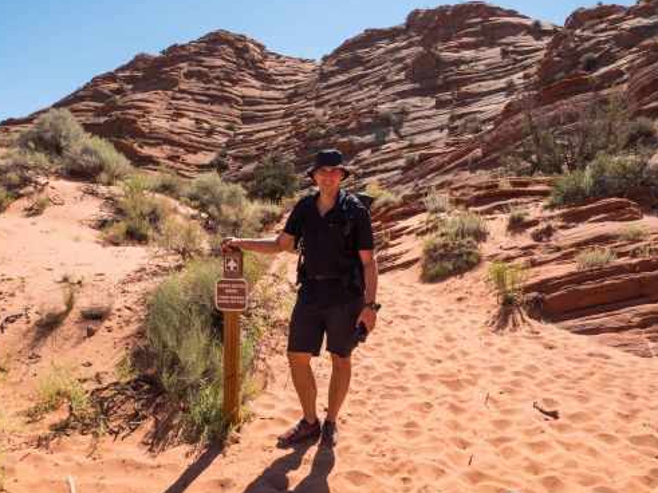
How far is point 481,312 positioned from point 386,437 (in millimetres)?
3690

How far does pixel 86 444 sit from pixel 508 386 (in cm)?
370

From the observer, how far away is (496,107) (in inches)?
1130

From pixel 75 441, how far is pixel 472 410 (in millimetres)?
3170

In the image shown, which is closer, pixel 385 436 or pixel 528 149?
pixel 385 436

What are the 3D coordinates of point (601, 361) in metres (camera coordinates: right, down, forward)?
(3.08, 1.29, 5.01)

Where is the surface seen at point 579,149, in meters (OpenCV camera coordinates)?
(7.75, -3.01, 13.61)

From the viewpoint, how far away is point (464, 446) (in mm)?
3440

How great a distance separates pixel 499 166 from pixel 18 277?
18.6 meters

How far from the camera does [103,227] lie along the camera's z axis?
944 centimetres

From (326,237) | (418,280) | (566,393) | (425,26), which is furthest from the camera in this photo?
(425,26)

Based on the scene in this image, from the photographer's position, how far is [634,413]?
386 centimetres

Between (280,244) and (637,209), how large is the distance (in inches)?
305

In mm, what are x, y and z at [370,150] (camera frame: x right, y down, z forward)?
(2823, -6449, 30243)

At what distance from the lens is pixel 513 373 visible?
4.79 metres

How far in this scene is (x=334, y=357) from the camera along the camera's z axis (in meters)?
3.18

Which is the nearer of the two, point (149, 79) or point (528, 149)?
point (528, 149)

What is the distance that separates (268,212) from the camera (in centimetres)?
1649

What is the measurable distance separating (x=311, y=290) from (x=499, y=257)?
5915 millimetres

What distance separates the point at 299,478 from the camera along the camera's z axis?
2.99 meters

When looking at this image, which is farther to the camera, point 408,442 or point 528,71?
point 528,71

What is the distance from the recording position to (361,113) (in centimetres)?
3405

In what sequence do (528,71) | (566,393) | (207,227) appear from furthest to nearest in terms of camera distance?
(528,71) > (207,227) > (566,393)
